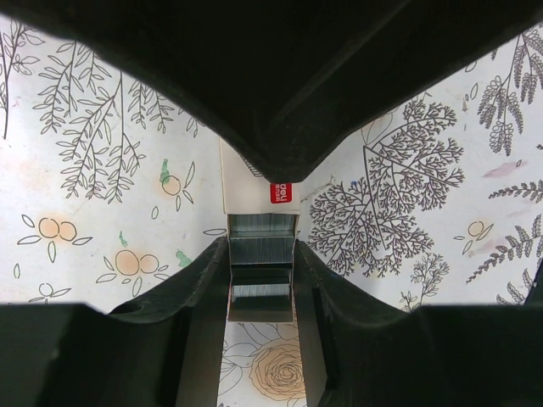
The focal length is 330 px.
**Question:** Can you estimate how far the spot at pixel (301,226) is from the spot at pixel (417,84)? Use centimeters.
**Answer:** 9.2 centimeters.

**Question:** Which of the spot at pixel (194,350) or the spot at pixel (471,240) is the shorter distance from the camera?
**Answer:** The spot at pixel (194,350).

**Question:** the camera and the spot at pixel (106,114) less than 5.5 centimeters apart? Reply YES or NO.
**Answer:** NO.

